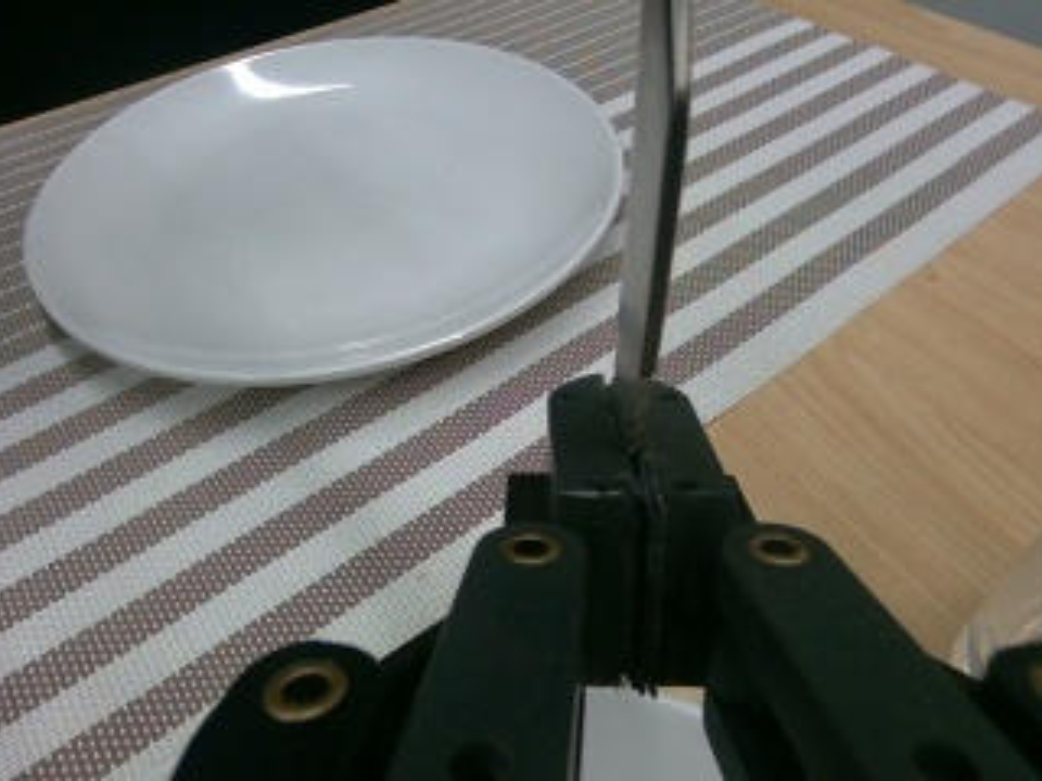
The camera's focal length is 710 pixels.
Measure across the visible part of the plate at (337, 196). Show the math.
True size: about 19.4 cm
Opposite edges: (27, 279), (617, 143)
Apparent size = sqrt((617 - 27)^2 + (279 - 143)^2) = 605 px
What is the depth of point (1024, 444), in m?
0.187
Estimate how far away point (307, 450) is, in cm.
19.1
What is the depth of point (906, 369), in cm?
20.6
